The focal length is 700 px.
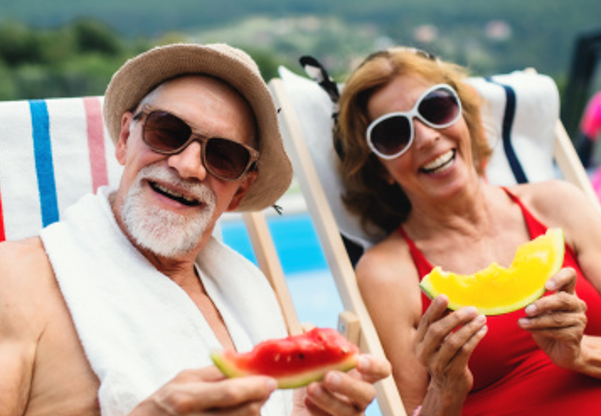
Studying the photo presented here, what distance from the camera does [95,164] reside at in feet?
9.94

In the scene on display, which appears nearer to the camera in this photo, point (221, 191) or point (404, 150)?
point (221, 191)

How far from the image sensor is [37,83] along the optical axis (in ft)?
94.2

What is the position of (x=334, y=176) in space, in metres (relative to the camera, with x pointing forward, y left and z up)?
(3.51, -0.17, 0.16)

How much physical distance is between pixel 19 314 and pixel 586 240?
7.64ft

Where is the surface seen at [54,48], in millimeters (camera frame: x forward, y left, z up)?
(35515, 12453, 8098)

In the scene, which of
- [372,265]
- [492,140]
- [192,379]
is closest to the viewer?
[192,379]

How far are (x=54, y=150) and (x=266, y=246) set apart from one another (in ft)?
3.27

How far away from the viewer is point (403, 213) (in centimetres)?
344

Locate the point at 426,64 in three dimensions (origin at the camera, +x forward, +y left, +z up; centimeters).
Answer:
(327, -59, 67)

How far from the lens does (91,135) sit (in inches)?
121

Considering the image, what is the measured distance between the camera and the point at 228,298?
2511 millimetres

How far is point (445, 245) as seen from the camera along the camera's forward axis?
3110mm

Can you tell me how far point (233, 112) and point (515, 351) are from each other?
1431 mm

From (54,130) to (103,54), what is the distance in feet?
118

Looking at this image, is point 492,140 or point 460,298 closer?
point 460,298

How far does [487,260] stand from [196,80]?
150 cm

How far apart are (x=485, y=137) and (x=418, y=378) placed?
1.44 m

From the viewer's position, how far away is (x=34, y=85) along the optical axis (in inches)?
1138

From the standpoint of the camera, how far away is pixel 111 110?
8.48ft

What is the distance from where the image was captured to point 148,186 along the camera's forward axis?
227 centimetres

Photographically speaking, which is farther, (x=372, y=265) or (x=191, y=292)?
(x=372, y=265)

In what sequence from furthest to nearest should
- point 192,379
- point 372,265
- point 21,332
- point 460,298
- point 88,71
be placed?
point 88,71 > point 372,265 > point 460,298 > point 21,332 > point 192,379
